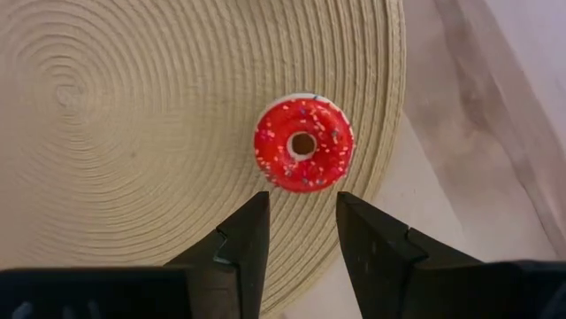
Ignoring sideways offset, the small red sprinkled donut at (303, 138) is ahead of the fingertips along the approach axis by 35mm.
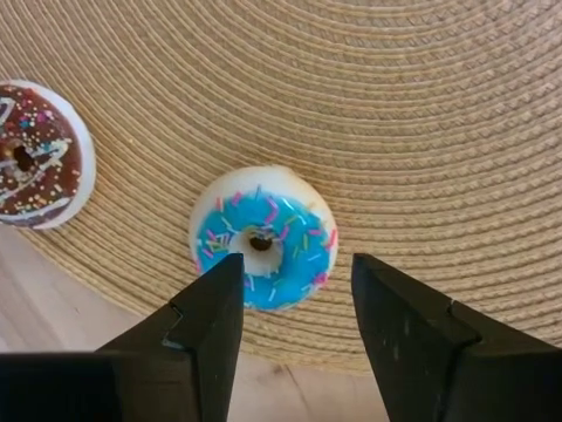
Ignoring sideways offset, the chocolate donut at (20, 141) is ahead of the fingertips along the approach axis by 28mm.
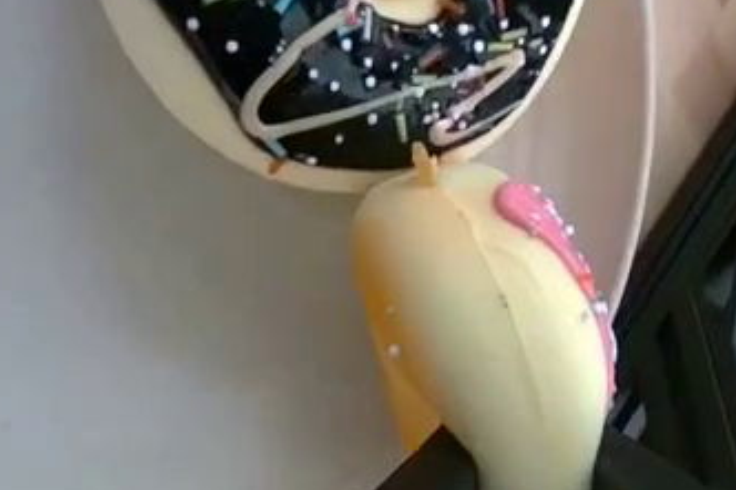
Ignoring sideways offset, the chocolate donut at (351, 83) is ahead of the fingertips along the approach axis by 21mm.
